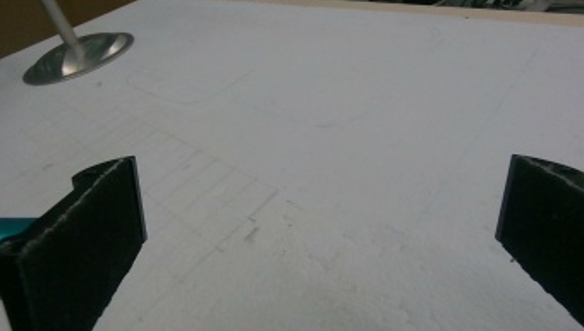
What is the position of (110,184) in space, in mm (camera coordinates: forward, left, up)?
(76, 37, -4)

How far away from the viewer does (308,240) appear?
18.5cm

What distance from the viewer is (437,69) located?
0.28 meters

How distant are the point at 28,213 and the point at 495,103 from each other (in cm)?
31.5

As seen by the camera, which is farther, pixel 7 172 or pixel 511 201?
pixel 7 172

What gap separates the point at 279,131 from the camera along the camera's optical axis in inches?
10.29

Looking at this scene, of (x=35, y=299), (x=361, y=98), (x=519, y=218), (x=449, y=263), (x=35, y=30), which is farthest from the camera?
(x=35, y=30)

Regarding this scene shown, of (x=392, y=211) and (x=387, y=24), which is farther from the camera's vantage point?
(x=387, y=24)

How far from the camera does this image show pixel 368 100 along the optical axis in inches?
10.63

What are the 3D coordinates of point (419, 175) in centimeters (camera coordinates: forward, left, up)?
(20.4, -6.9, -0.5)

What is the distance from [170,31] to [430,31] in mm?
334

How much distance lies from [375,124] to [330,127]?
2.9 cm

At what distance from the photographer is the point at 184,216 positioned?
214 mm

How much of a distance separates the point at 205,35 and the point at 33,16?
1658mm

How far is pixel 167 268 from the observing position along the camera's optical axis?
18.9cm

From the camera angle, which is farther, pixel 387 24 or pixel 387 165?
pixel 387 24

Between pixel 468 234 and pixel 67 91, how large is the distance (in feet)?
1.36

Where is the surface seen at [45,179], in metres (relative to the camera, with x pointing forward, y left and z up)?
(0.273, 0.185, -0.010)

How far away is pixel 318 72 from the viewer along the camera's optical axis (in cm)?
31.7

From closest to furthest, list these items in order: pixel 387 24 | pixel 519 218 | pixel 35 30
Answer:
pixel 519 218, pixel 387 24, pixel 35 30

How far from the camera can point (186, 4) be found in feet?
1.94

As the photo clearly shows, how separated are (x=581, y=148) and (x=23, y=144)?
411mm

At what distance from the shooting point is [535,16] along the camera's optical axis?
0.32 m
